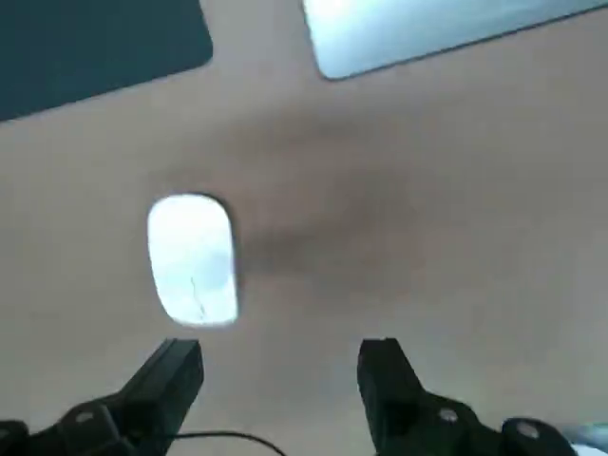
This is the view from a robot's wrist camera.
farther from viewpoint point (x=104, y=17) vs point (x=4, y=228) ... point (x=4, y=228)
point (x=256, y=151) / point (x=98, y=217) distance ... 13 centimetres
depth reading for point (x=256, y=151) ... 24 centimetres
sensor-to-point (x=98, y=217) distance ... 26 centimetres
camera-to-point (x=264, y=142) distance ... 24 centimetres
